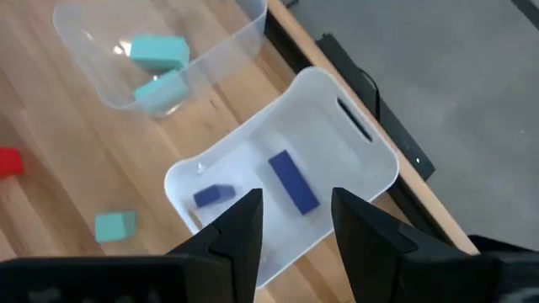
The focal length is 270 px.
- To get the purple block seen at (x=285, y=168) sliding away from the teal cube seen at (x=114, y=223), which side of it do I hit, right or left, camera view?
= left
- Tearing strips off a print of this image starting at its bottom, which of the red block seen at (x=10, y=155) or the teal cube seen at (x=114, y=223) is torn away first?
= the teal cube
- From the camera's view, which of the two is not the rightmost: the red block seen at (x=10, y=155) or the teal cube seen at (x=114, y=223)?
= the red block
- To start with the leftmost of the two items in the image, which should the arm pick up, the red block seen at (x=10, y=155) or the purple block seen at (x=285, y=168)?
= the red block
